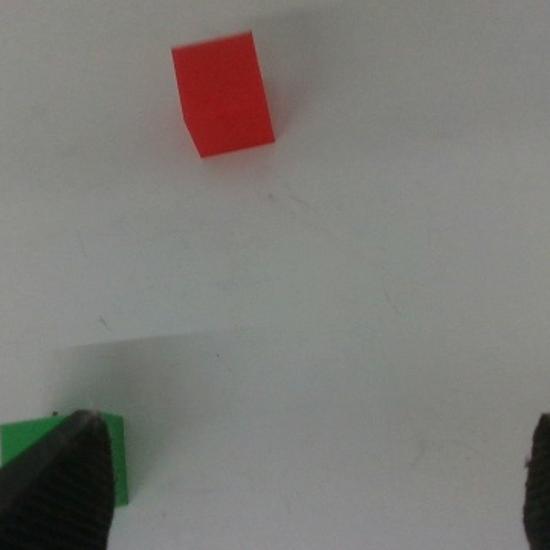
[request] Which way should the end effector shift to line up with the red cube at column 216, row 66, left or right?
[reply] left
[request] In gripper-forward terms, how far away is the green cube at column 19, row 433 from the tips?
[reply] 21.4 centimeters
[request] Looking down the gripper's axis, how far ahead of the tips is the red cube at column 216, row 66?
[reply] 31.8 centimeters
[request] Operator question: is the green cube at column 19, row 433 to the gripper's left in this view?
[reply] yes
